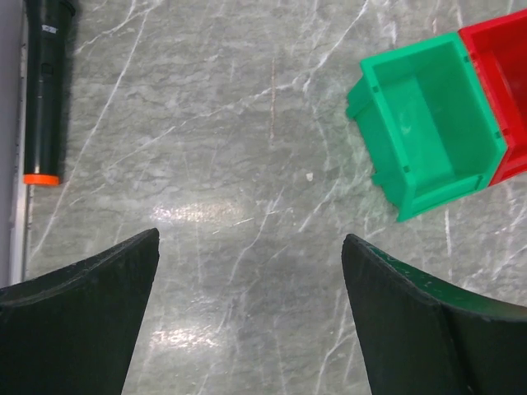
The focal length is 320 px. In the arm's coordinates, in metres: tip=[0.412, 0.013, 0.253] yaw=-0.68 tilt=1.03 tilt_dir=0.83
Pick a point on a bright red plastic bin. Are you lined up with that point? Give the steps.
Bright red plastic bin: at (496, 41)
Going straight down, the gripper lands at: (239, 242)
Gap right in the picture ≈ 0.316 m
Gap up in the picture ≈ 0.254 m
Picture right, in the arm's axes = (cos(yaw), sin(yaw)) = (cos(-0.68), sin(-0.68)) = (0.778, -0.629)
Picture up, in the arm's axes = (-sin(yaw), cos(yaw)) = (0.629, 0.778)
Move = gap right · picture right + gap up · picture up = 0.316 · (0.778, -0.629) + 0.254 · (0.629, 0.778) = (0.406, -0.001) m
New position = tip + move = (0.412, 0.013) + (0.406, -0.001) = (0.818, 0.012) m
Distance to move = √(0.406² + (-0.001)²) = 0.406 m
Lined up (within 0.02 m)? 0.406 ≥ 0.02, so no
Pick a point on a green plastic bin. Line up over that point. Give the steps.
Green plastic bin: at (420, 107)
Going straight down, the gripper lands at: (239, 242)
Gap right in the picture ≈ 0.232 m
Gap up in the picture ≈ 0.179 m
Picture right, in the arm's axes = (cos(yaw), sin(yaw)) = (cos(-0.68), sin(-0.68)) = (0.778, -0.629)
Picture up, in the arm's axes = (-sin(yaw), cos(yaw)) = (0.629, 0.778)
Move = gap right · picture right + gap up · picture up = 0.232 · (0.778, -0.629) + 0.179 · (0.629, 0.778) = (0.293, -0.007) m
New position = tip + move = (0.412, 0.013) + (0.293, -0.007) = (0.705, 0.006) m
Distance to move = √(0.293² + (-0.007)²) = 0.293 m
Already lined up (within 0.02 m)? 0.293 ≥ 0.02, so no
